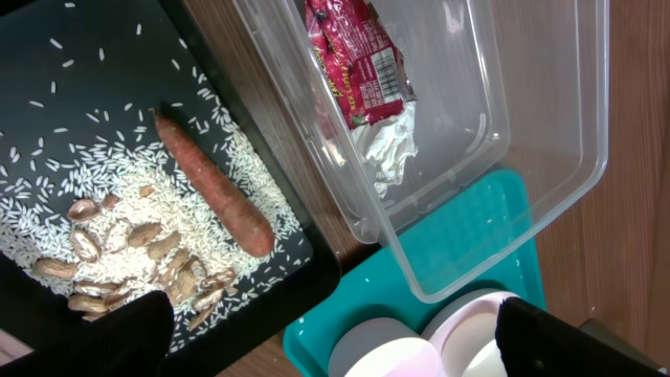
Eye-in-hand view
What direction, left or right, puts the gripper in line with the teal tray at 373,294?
right
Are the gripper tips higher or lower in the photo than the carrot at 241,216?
Lower.
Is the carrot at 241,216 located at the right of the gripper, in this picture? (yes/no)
No.
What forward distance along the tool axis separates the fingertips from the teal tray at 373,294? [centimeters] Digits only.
20.0
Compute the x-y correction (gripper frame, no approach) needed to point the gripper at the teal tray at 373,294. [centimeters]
3.9 right, 18.3 down
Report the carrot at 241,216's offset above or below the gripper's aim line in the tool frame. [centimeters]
5.2 down
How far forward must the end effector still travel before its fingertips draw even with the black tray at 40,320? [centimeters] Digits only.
9.4
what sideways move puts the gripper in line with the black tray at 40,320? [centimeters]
19.9 left
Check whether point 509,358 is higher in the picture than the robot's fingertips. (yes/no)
No.
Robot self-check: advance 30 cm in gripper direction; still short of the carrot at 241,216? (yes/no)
No.
